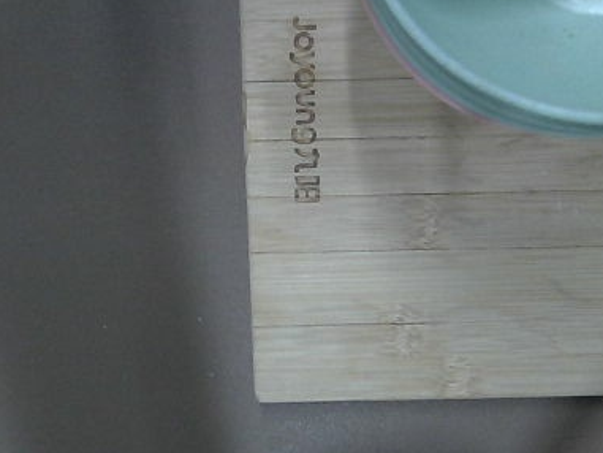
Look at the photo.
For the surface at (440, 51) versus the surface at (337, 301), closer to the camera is the surface at (440, 51).
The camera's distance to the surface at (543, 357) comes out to thirty centimetres.
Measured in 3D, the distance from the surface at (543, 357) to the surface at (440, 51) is seventeen centimetres.
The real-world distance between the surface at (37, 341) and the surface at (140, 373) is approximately five centimetres.
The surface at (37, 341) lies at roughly thirty-two centimetres from the camera.
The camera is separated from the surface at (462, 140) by twenty-nine centimetres.
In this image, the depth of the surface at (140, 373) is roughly thirty-two centimetres.
